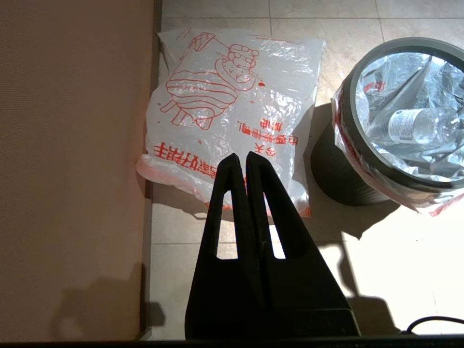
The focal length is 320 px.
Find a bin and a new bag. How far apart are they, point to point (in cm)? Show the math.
Bin: at (335, 179), depth ≈ 68.6 cm
New bag: at (225, 110), depth ≈ 68.1 cm
Difference in the image plane ≈ 27.8 cm
Depth difference = 68.6 − 68.1 = 0.5 cm
Straight-line distance = √(difference in the image plane² + depth difference²) = √(27.8² + 0.5²) = 27.8 cm
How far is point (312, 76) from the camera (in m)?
0.786
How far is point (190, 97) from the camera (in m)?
0.670
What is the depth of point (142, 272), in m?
0.677
